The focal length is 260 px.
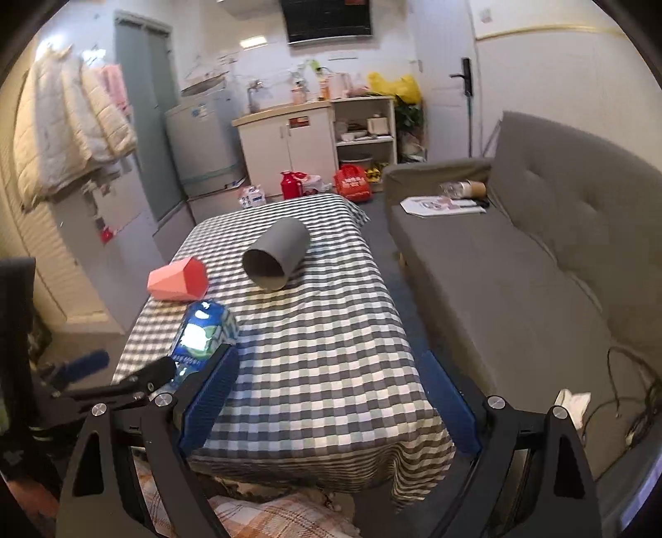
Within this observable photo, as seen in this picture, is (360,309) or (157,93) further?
(157,93)

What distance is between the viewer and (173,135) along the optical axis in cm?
146.7

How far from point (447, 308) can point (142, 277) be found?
5.116ft

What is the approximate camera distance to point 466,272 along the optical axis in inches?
24.63

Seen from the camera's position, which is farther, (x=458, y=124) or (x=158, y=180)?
(x=158, y=180)

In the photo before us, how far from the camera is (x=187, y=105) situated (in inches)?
52.35

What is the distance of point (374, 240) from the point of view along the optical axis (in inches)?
54.22

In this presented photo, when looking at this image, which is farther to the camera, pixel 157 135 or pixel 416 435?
pixel 157 135

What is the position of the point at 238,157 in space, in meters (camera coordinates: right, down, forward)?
(-0.746, -0.977, 1.801)

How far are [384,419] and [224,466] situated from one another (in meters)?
0.166

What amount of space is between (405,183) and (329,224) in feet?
2.266

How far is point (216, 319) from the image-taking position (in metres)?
0.236

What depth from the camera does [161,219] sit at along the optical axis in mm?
1522

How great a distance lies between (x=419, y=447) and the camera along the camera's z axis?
0.183 m

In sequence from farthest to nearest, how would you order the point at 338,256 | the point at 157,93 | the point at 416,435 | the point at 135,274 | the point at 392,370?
the point at 157,93, the point at 135,274, the point at 338,256, the point at 392,370, the point at 416,435

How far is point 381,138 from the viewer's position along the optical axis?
1.767 meters

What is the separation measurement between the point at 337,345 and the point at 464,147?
5.210ft

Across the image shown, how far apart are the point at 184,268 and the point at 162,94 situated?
2.194 metres

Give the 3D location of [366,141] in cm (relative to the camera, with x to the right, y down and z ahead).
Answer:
(27.8, -106.1, 177.3)

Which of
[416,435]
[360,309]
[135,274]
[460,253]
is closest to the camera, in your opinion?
[416,435]

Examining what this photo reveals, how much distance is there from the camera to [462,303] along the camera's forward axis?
0.545 metres

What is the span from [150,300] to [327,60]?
226.5 centimetres

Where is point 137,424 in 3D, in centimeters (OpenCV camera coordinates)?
(-6.2, 4.7, 5.4)
